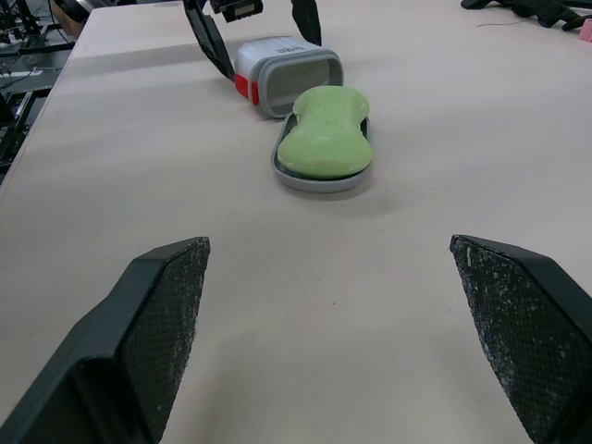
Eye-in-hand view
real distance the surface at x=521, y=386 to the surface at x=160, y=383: 7.3 cm
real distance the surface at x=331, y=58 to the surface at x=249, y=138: 9.0 cm
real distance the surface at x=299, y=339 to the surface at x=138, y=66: 34.6 cm
